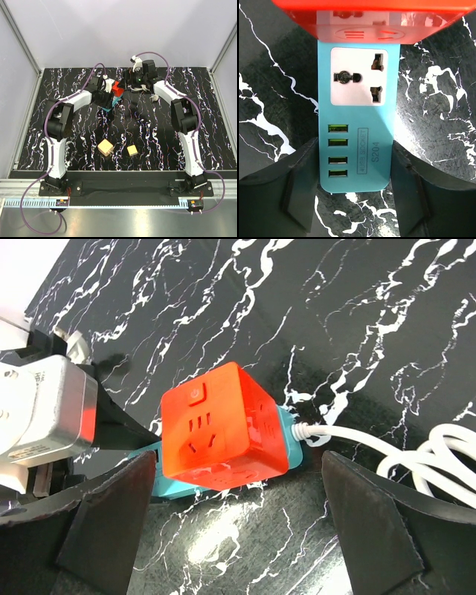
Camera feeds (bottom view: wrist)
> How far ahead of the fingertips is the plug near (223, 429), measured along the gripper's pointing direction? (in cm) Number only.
1.8
